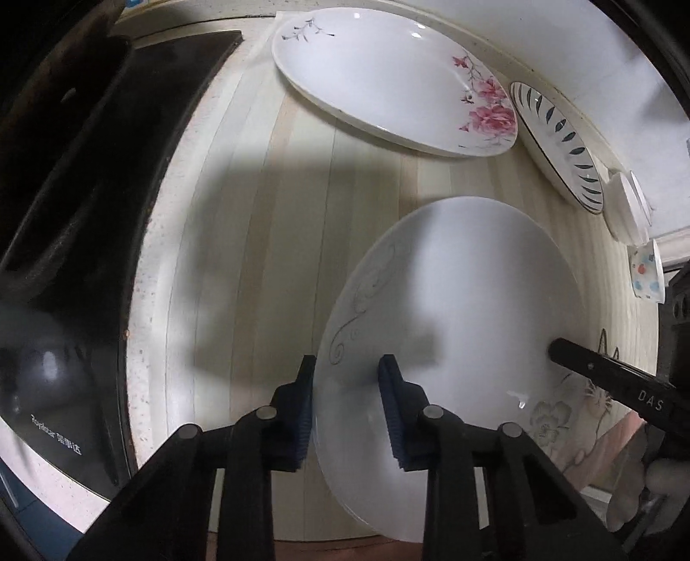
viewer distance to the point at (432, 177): 13.9 cm
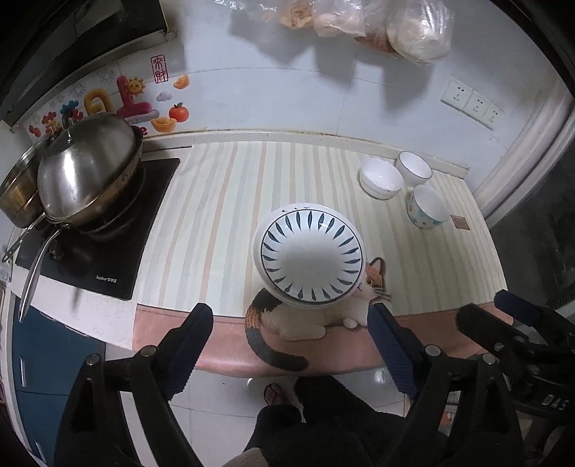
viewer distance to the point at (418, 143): 56.7 cm
